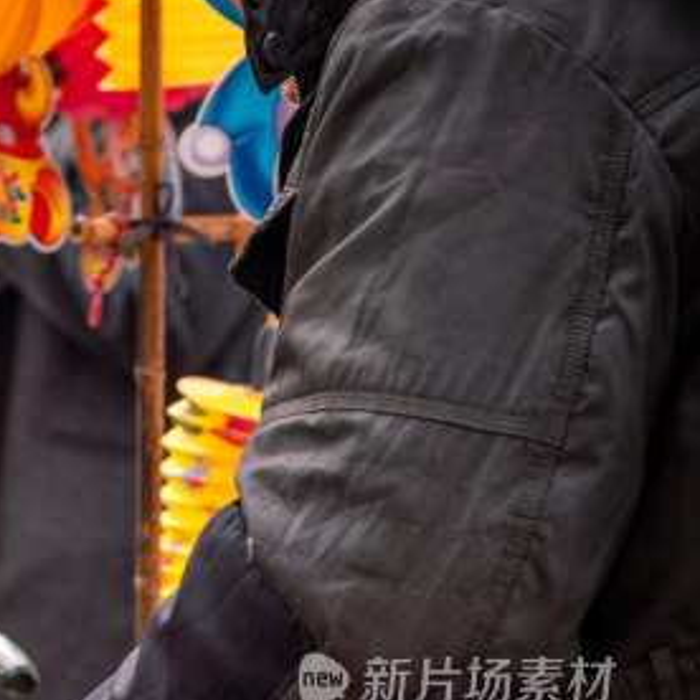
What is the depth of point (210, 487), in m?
3.570
